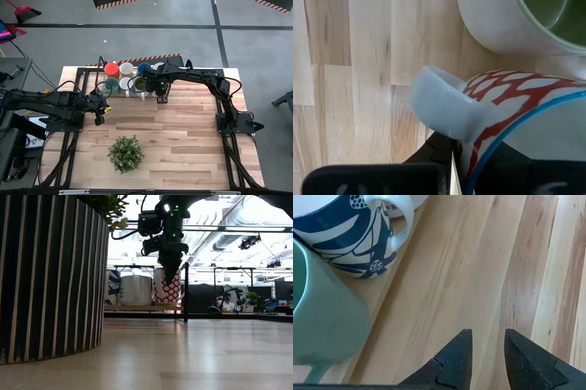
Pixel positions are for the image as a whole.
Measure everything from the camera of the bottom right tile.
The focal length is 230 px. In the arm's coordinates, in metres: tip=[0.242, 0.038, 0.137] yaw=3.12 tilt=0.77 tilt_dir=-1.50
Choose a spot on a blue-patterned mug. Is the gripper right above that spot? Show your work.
Blue-patterned mug: at (318, 218)
Going straight down, the gripper lands at: (493, 374)
Gap right in the picture ~ -0.110 m
Gap up in the picture ~ 0.084 m
Picture right, in the arm's axes = (cos(yaw), sin(yaw)) = (cos(3.12), sin(3.12)) = (-1.000, 0.022)
Picture up, in the arm's axes = (-sin(yaw), cos(yaw)) = (-0.022, -1.000)
Move = gap right * picture right + gap up * picture up = -0.110 * (-1.000, 0.022) + 0.084 * (-0.022, -1.000) = (0.108, -0.086) m
New position = tip + move = (0.242, 0.038) + (0.108, -0.086) = (0.350, -0.048) m
Length of the move = sqrt(0.108**2 + (-0.086)**2) = 0.138 m
Lined up (within 0.02 m)? 0.138 >= 0.02, so no
